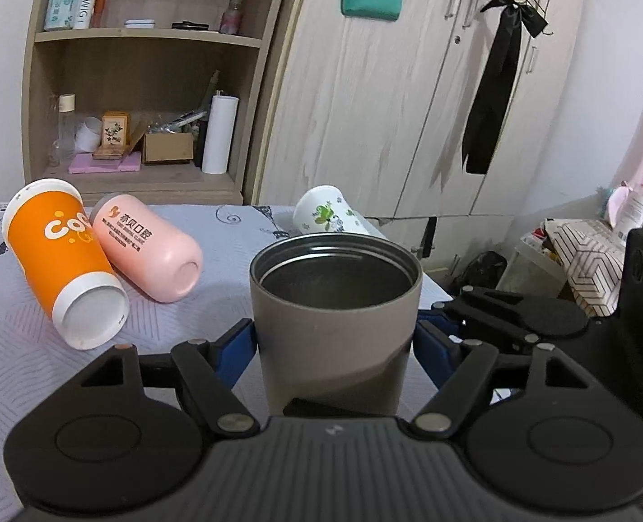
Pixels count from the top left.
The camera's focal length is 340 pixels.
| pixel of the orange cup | (63, 261) |
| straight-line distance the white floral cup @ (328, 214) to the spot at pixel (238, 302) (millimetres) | 132 |
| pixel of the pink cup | (146, 251) |
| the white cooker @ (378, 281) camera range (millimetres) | No white cooker in view. |
